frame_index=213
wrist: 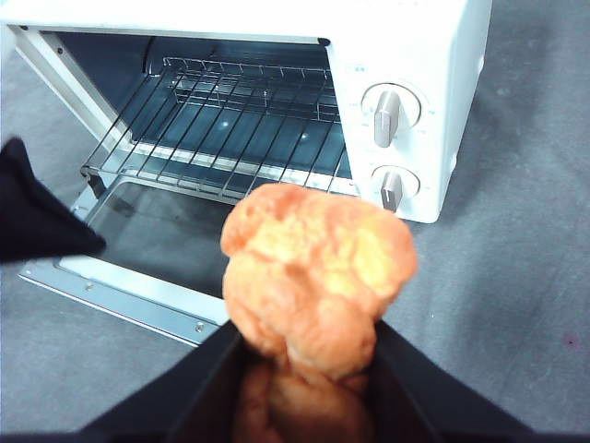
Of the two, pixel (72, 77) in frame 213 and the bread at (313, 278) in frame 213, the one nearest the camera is the bread at (313, 278) in frame 213.
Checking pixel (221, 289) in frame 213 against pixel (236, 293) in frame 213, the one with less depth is pixel (236, 293) in frame 213.
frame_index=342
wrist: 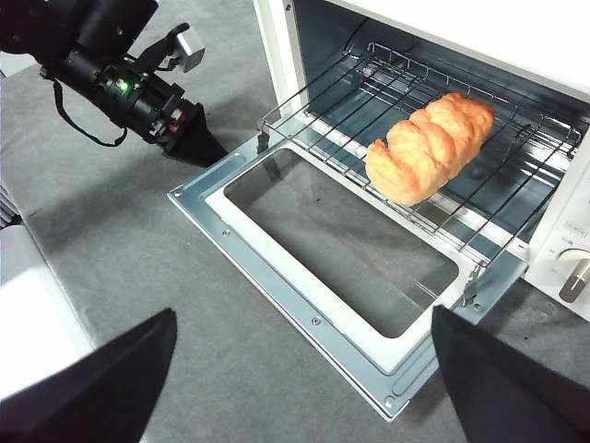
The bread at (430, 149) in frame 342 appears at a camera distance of 30.4 cm.
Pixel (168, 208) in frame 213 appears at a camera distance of 45.8 cm.
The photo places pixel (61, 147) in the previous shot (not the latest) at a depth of 55.8 cm.
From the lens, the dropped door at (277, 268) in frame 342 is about 35.6 cm away.
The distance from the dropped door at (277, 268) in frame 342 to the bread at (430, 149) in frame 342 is 15.7 cm.
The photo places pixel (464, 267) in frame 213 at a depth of 35.3 cm.
